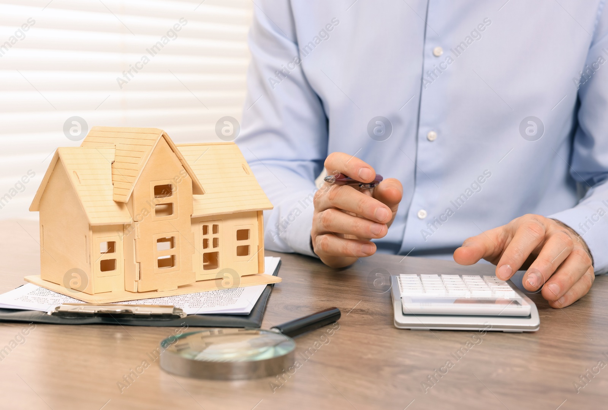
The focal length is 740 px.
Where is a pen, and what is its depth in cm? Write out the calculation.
Location: (351, 181)
Edges: (323, 179), (379, 182)
Size in pixels = √((379 − 323)² + (182 − 179)²) = 56 px
Real size ≈ 5.2 cm
Depth = focal length × real size ÷ size in pixels = 740 × 5.2 ÷ 56 = 68.7 cm
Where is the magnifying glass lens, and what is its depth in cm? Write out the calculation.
Location: (232, 345)
Edges: (167, 349), (294, 344)
Size in pixels = √((294 − 167)² + (349 − 344)²) = 127 px
Real size ≈ 8.3 cm
Depth = focal length × real size ÷ size in pixels = 740 × 8.3 ÷ 127 = 48.4 cm
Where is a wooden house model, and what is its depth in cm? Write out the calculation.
Location: (148, 218)
Edges: (31, 209), (261, 218)
Size in pixels = √((261 − 31)² + (218 − 209)²) = 230 px
Real size ≈ 18.8 cm
Depth = focal length × real size ÷ size in pixels = 740 × 18.8 ÷ 230 = 60.5 cm
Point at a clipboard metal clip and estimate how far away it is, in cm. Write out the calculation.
Location: (116, 311)
Edges: (49, 310), (185, 314)
Size in pixels = √((185 − 49)² + (314 − 310)²) = 136 px
Real size ≈ 10.1 cm
Depth = focal length × real size ÷ size in pixels = 740 × 10.1 ÷ 136 = 55.0 cm
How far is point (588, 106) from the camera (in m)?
0.867
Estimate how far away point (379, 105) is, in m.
0.912
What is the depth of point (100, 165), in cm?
60.2
